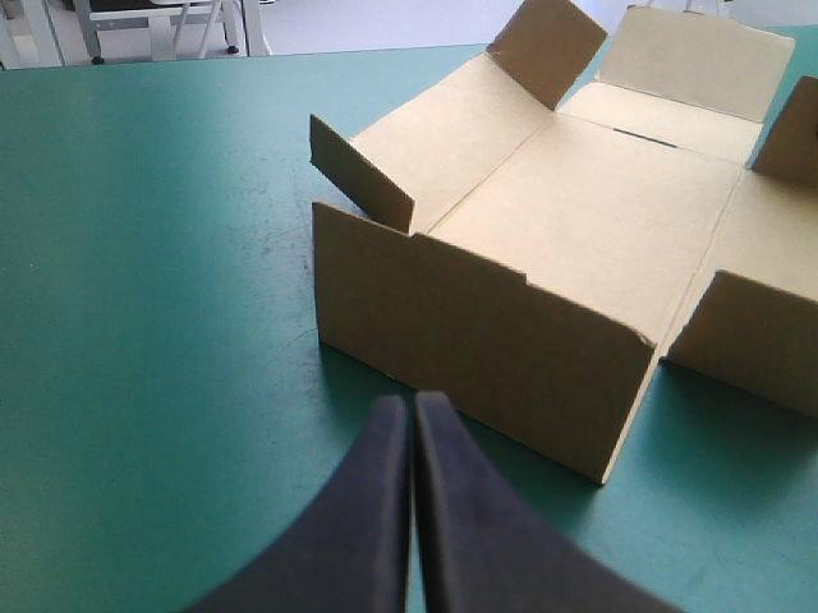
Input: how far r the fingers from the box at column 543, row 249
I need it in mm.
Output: It measures 349mm.
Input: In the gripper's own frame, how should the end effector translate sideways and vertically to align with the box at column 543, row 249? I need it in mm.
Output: Go 101mm to the right and 71mm down.
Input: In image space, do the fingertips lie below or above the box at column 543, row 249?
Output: In the picture, the fingertips are below the box at column 543, row 249.
